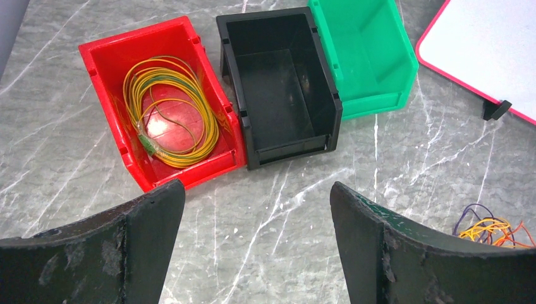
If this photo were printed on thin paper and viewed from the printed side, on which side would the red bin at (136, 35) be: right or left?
left

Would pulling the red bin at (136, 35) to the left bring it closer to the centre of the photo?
no

